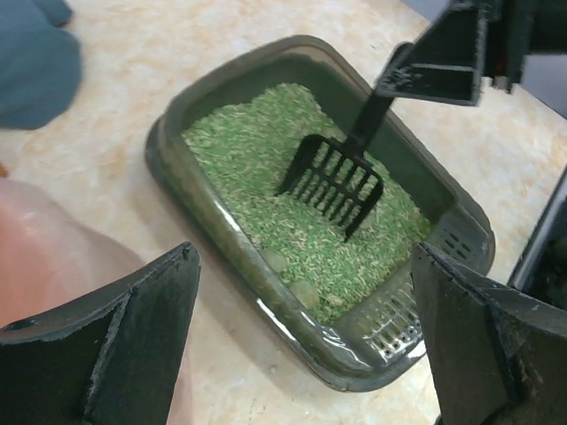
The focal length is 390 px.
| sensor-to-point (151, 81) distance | 506 mm |
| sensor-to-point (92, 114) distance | 473 mm |
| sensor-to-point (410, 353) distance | 349 mm |
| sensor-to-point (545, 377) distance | 65 mm |
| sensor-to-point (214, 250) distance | 362 mm |
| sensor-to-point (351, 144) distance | 369 mm |
